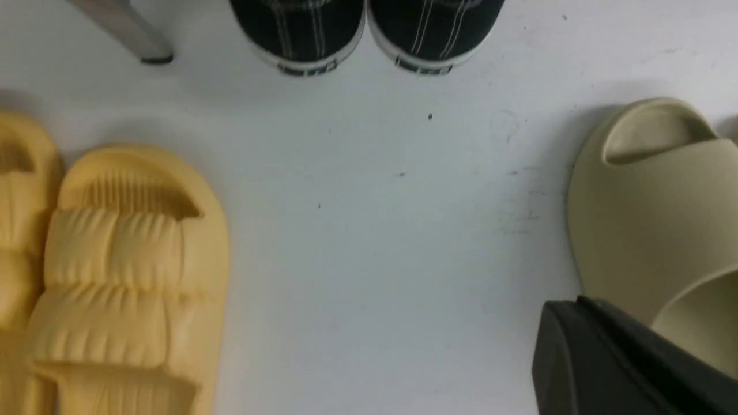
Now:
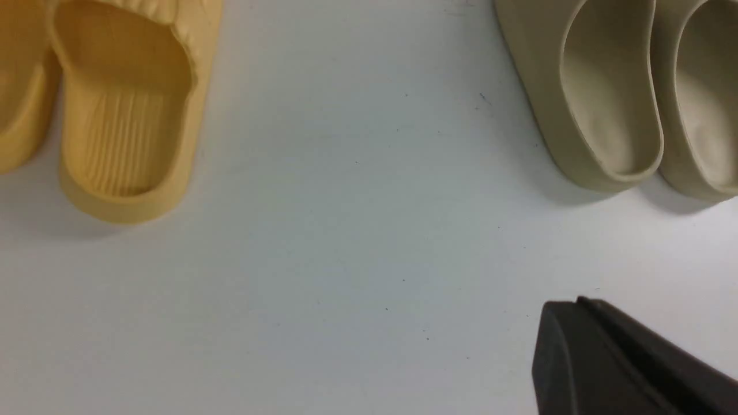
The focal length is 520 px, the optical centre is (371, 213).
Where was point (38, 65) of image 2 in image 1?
[31, 378]
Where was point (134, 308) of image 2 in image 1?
out of view
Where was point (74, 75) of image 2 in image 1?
[69, 383]
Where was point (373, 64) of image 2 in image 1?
[409, 310]
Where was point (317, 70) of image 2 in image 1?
[343, 323]
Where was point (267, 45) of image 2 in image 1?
[284, 295]
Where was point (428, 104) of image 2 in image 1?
[474, 359]
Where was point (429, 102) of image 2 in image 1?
[476, 356]
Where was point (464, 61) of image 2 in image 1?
[524, 296]
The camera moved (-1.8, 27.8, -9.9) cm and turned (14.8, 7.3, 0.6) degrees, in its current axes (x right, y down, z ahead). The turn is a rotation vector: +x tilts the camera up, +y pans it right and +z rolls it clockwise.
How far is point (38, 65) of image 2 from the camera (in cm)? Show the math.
In image 1: (31, 378)
Lens distortion: small
Corrected for the turn = (31, 378) rotated by (-14.8, -7.3, -0.6) degrees = (-129, 578)
Parallax in y = 578 − 65 = 513 px
Pixels from centre = 578 − 213 = 365 px
Depth = (focal length × move down − pixels from centre × move ahead) ÷ parallax = (520 × 27.8 − 365 × (-9.9)) ÷ 513 = (14456 − (-3613.5)) ÷ 513 = 18069.5 ÷ 513 = 35.2 cm
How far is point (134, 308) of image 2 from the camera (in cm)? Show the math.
In image 1: out of view, so can't triangulate
Estimated depth ≈ 34.7 cm
